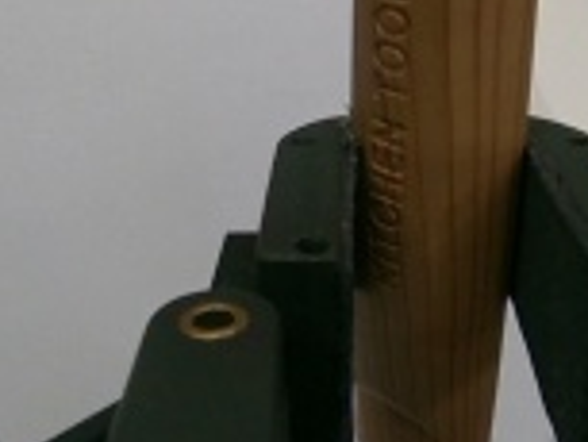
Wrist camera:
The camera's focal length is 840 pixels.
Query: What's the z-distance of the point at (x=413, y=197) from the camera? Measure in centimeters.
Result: Approx. 9.4cm.
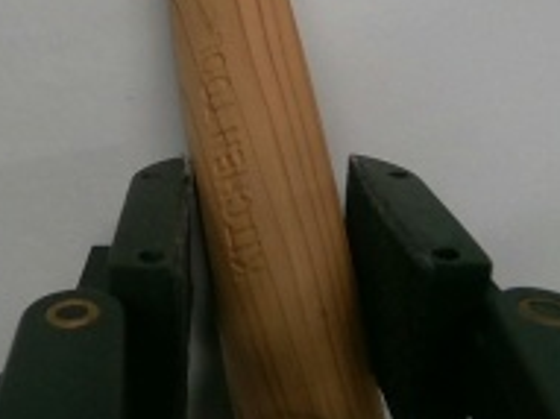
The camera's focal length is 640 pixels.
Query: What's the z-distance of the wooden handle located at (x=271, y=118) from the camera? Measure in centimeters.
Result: Approx. 8.9cm.
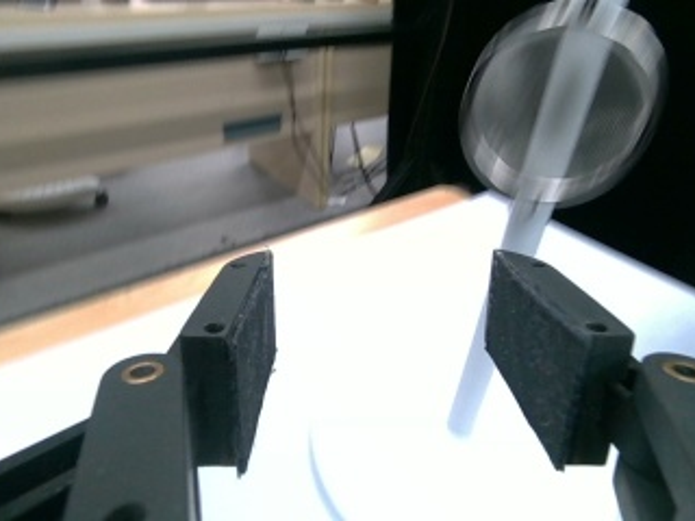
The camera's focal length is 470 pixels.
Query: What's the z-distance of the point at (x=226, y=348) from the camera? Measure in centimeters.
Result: Approx. 7.0cm.
